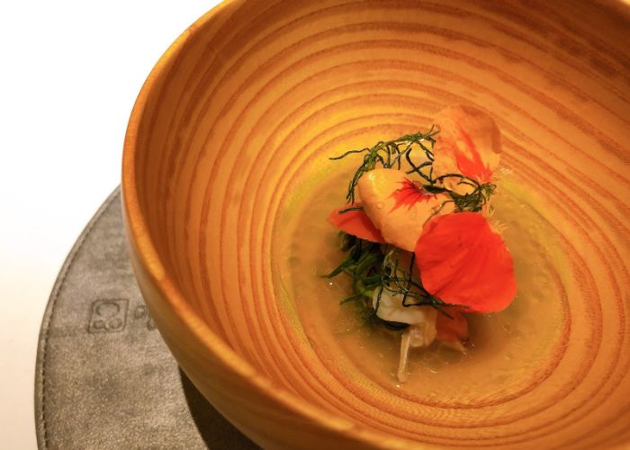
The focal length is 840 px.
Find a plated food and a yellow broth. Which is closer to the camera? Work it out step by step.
Plated food: at (427, 232), depth ≈ 23.1 cm
Yellow broth: at (435, 363), depth ≈ 25.8 cm
Comparison: 23.1 < 25.8
Answer: plated food
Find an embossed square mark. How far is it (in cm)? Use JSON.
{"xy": [108, 316], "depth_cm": 27.2}
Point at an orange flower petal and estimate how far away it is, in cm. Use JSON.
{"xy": [465, 263], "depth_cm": 23.2}
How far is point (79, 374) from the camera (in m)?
0.257
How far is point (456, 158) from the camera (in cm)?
25.9
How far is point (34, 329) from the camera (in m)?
0.273
